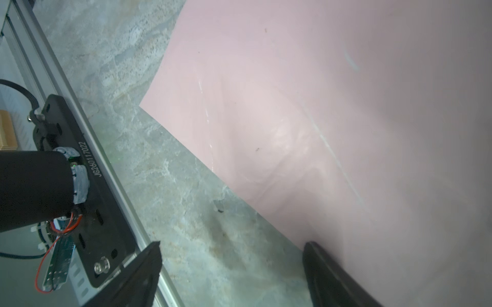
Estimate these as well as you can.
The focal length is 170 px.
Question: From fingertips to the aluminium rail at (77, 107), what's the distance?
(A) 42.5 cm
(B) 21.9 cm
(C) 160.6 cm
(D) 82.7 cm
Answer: B

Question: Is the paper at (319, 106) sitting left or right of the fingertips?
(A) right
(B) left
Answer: A

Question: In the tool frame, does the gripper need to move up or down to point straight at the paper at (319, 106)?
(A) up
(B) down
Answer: A

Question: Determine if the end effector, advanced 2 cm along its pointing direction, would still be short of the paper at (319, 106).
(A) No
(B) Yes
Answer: B

